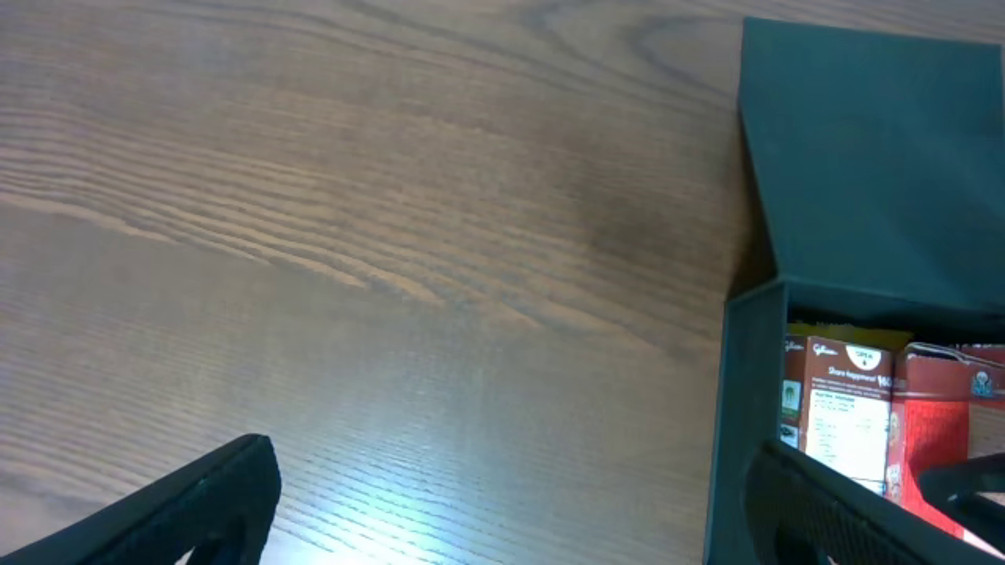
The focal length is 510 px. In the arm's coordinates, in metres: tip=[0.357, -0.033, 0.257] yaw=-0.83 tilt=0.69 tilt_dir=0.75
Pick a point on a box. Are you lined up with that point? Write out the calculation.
Box: at (870, 107)
Spot straight below the gripper: (508, 419)
Gap right in the image ≈ 0.282 m
Gap up in the image ≈ 0.236 m
Image right, in the arm's axes = (cos(yaw), sin(yaw)) = (cos(-0.83), sin(-0.83)) = (0.675, -0.738)
Image up, in the arm's axes = (-sin(yaw), cos(yaw)) = (0.738, 0.675)
Move = gap right · image right + gap up · image up = 0.282 · (0.675, -0.738) + 0.236 · (0.738, 0.675) = (0.365, -0.049) m
New position = tip + move = (0.357, -0.033) + (0.365, -0.049) = (0.722, -0.082) m
Length of the move = √(0.365² + (-0.049)²) = 0.368 m
Lined up (within 0.02 m)? 0.368 ≥ 0.02, so no
